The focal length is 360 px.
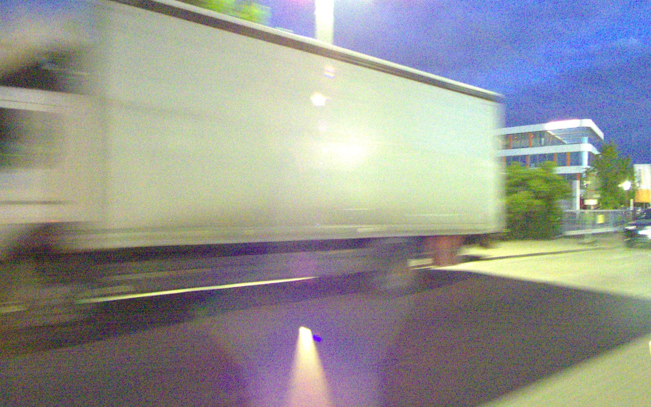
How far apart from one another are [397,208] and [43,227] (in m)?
4.81

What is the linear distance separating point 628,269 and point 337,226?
343 inches

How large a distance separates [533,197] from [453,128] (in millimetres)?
14393

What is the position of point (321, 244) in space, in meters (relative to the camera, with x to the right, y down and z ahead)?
(-0.06, 0.58, 5.28)

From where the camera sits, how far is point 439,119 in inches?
263

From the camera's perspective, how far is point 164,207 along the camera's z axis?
4224 mm

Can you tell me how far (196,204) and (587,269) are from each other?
10.0 metres

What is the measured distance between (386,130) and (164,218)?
3.67 metres

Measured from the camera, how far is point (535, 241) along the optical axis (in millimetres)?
16146

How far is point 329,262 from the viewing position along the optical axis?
554 centimetres

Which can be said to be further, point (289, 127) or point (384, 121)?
point (384, 121)

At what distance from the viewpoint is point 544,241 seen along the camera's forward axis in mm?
16622

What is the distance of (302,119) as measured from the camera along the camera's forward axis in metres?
5.14

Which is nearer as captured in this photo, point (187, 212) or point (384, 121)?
point (187, 212)

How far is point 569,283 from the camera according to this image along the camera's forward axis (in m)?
7.54

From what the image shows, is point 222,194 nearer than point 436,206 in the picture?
Yes

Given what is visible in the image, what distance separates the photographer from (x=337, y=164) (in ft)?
18.1

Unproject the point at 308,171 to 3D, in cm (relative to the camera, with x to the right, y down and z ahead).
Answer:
(-25, -45, 521)

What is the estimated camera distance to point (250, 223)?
15.7 ft

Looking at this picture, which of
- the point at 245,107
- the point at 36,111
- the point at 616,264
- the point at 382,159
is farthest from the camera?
the point at 616,264

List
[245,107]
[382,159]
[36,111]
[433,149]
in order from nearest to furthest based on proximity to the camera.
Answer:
[36,111], [245,107], [382,159], [433,149]

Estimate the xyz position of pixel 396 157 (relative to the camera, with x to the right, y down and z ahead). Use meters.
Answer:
(1.20, -0.76, 6.09)

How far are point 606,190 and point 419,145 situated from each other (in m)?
43.0
